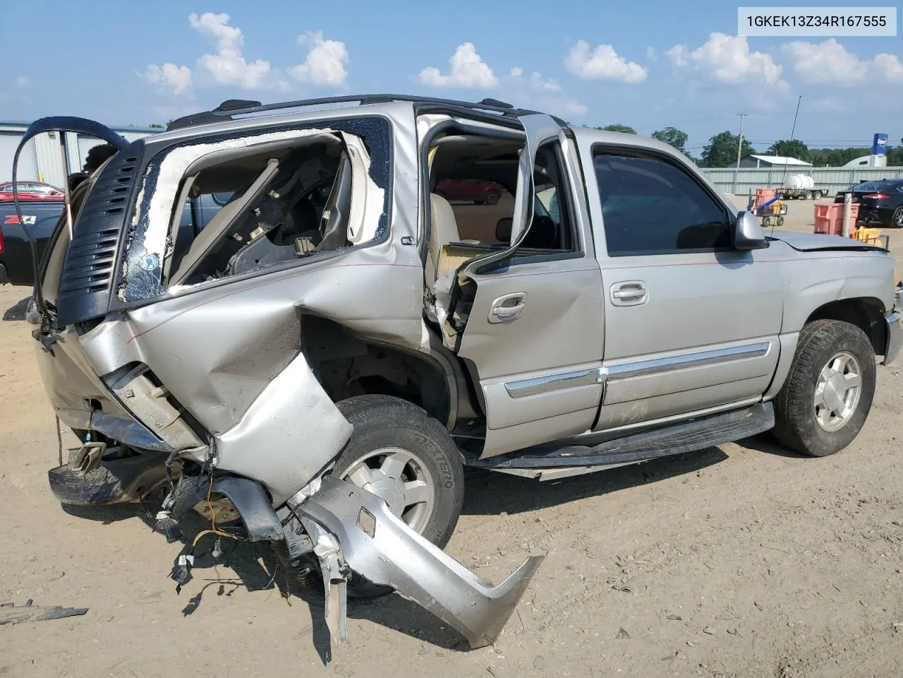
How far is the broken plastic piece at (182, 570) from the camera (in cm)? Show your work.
Edges: (189, 553), (178, 592)
True span ≈ 15.1 cm
Span in pixels = √((189 − 178)² + (592 − 553)²) = 41 px
Focal length ≈ 770 px
Distance from the camera = focal length × true span ÷ span in pixels = 770 × 15.1 ÷ 41 = 283.6 cm
